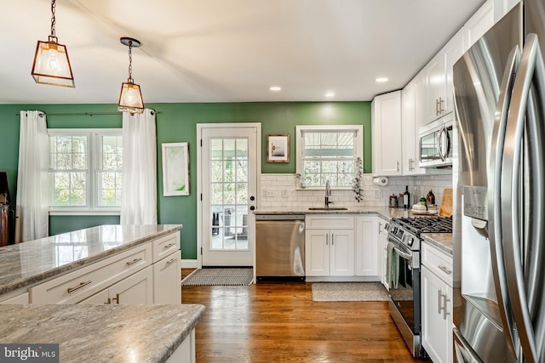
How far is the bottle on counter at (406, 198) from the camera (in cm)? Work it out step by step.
Endpoints: (406, 185), (406, 208)
Actual span ≈ 31.4 cm
Span in pixels = 208 - 185 = 23 px
Focal length ≈ 300 px
Distance from the camera = focal length · actual span / span in pixels = 300 · 31.4 / 23 = 409.6 cm
